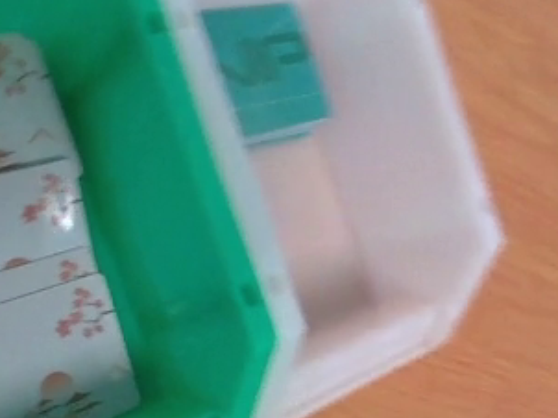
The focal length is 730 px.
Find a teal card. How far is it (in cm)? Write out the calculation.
Pixel: (266, 69)
Edges: (246, 7), (293, 135)
Apparent span = √((293 − 246)² + (135 − 7)²) = 136 px
Real span ≈ 5.7 cm
Depth = focal length × real span / apparent span = 730 × 5.7 / 136 = 30.6 cm
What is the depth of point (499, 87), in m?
0.439
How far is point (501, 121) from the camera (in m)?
0.436
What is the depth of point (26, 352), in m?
0.257
